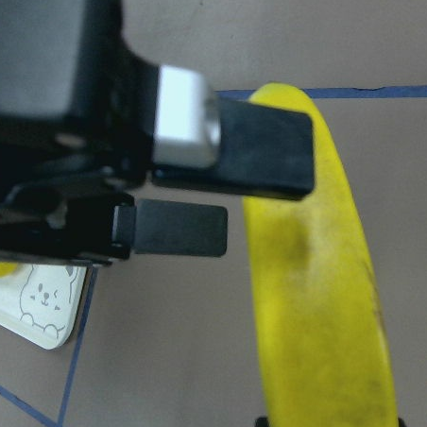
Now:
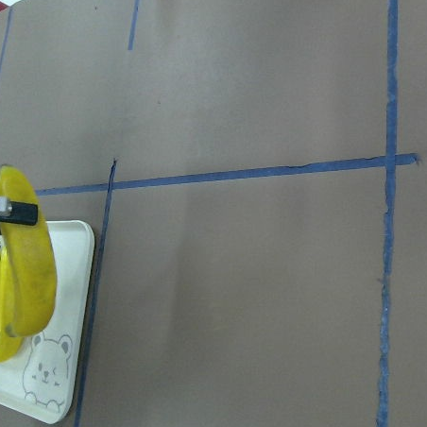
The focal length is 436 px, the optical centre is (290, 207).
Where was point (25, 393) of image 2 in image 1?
[22, 313]
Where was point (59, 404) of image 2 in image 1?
[58, 330]
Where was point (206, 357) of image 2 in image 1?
[232, 298]
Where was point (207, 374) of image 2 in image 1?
[231, 317]
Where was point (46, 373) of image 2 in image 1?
[47, 295]
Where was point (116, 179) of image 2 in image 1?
hidden
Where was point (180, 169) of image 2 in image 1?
[221, 83]
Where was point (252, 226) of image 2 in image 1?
hidden
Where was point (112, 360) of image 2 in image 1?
[122, 289]
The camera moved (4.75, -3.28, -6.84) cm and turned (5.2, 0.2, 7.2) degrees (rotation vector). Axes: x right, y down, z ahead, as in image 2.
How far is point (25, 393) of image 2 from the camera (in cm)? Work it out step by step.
Same point in image 1: (22, 313)
Lens distortion: small
Without the rotation = (22, 313) rotated by (-5.2, -0.2, -7.2) degrees = (30, 391)
Disparity in x = 30 - 25 = 5 px, too small to triangulate
Depth: about 62.2 cm
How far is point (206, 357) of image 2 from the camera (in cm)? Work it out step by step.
Same point in image 1: (232, 298)
Lens distortion: small
Without the rotation = (232, 298) rotated by (-5.2, -0.2, -7.2) degrees = (244, 347)
Disparity in x = 244 - 206 = 38 px
Pixels from centre = 244 - 290 = -46 px
Depth = (focal length * move right - pixels from centre * move ahead) / disparity = (436 * 4.75 - (-46) * (-6.84)) / 38 = (2071 - 314.64) / 38 = 1756.36 / 38 = 46.2 cm
